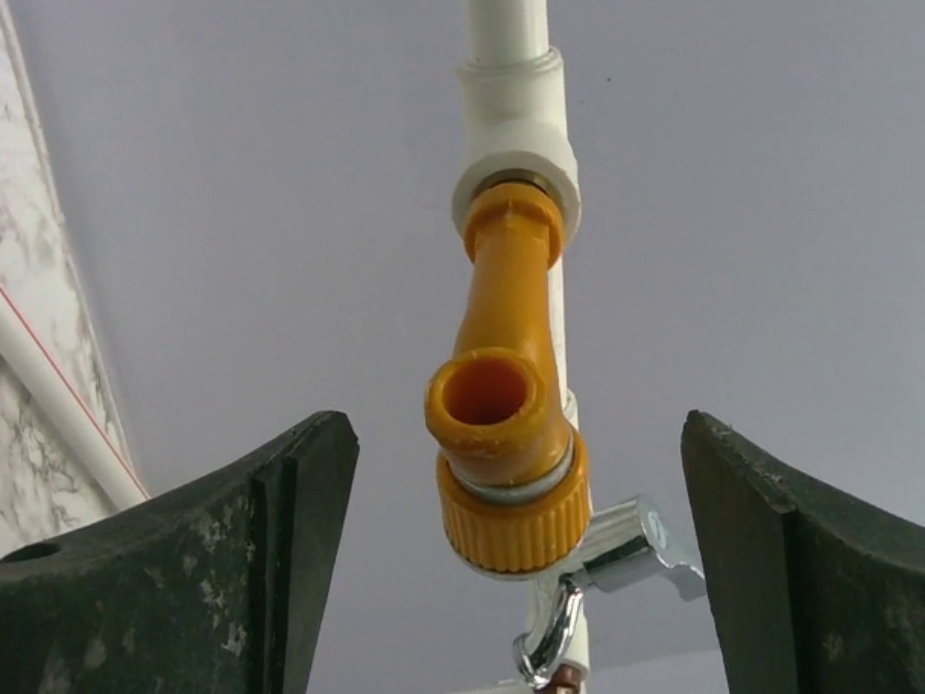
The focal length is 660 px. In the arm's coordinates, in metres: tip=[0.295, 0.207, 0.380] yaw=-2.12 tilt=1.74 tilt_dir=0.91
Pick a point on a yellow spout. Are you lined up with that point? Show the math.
Yellow spout: pixel (509, 442)
Spot straight below the gripper: left of the picture
Gap right in the picture ≈ 0.023 m
Gap up in the picture ≈ -0.035 m
Picture right, in the arm's axes = (cos(yaw), sin(yaw)) = (cos(-2.12), sin(-2.12)) = (-0.522, -0.853)
Picture up, in the arm's axes = (-sin(yaw), cos(yaw)) = (0.853, -0.522)
Move = gap right · picture right + gap up · picture up = 0.023 · (-0.522, -0.853) + (-0.035) · (0.853, -0.522) = (-0.042, -0.001) m
New position = tip + move = (0.295, 0.207) + (-0.042, -0.001) = (0.253, 0.206) m
Length of the move = √((-0.042)² + (-0.001)²) = 0.042 m
Lined up (within 0.02 m)? 0.042 ≥ 0.02, so no
